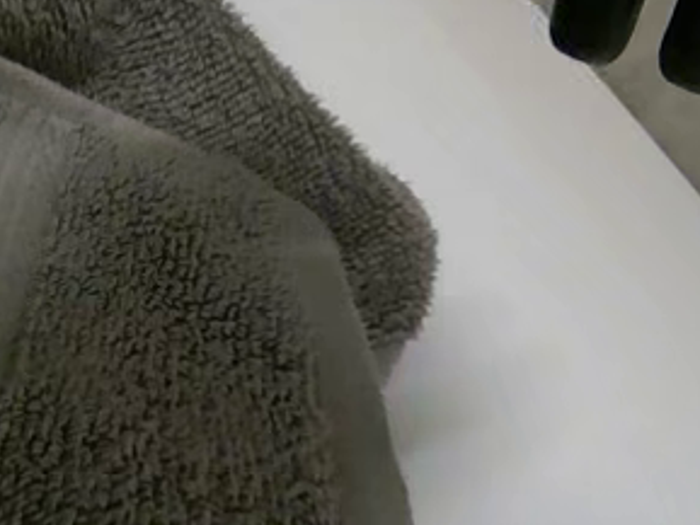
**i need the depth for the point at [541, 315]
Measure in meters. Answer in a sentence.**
In camera coordinates, the point at [541, 315] has a depth of 0.395 m.

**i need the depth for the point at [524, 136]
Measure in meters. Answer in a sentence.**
In camera coordinates, the point at [524, 136] has a depth of 0.475 m.

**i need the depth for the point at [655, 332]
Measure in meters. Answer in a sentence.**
In camera coordinates, the point at [655, 332] has a depth of 0.430 m.

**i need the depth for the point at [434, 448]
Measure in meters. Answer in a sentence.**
In camera coordinates, the point at [434, 448] has a depth of 0.326 m.

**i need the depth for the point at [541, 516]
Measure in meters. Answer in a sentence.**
In camera coordinates, the point at [541, 516] has a depth of 0.333 m.

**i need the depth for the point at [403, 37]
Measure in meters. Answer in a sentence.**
In camera coordinates, the point at [403, 37] has a depth of 0.472 m.

